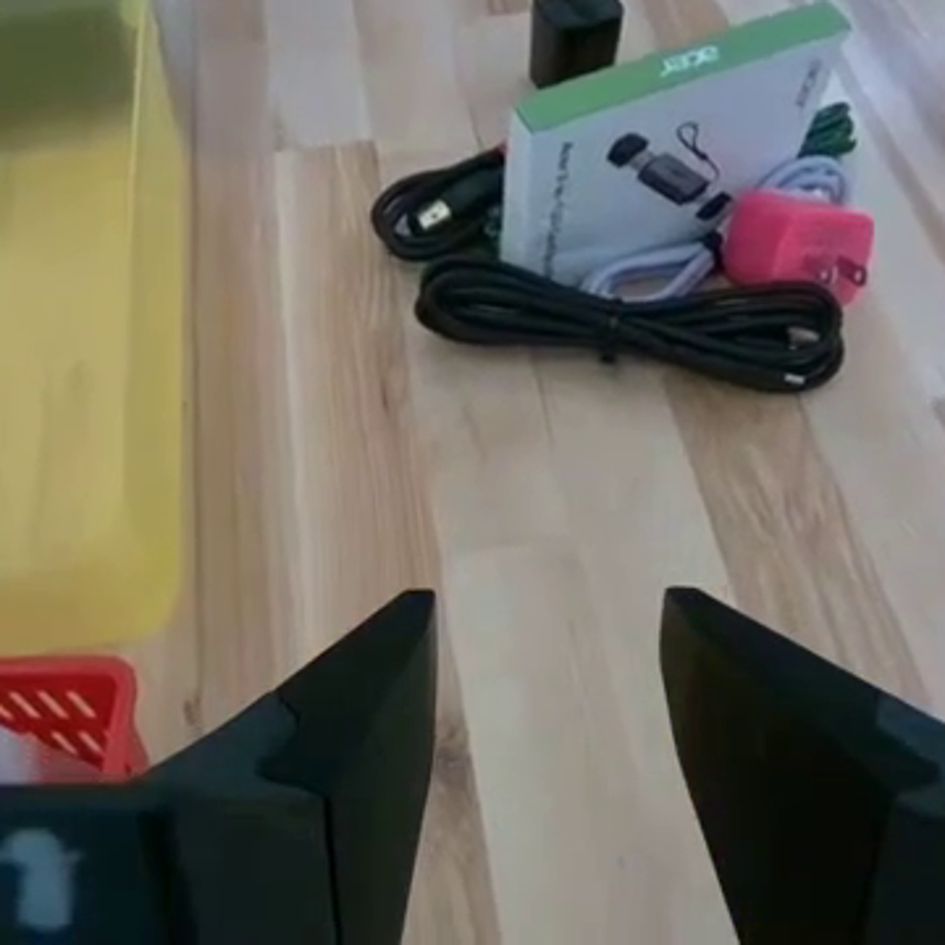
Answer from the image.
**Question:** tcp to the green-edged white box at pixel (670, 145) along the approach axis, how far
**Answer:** 19.9 cm in the pointing direction.

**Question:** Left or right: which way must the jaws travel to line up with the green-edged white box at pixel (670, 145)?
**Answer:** Pretty sure it's right.

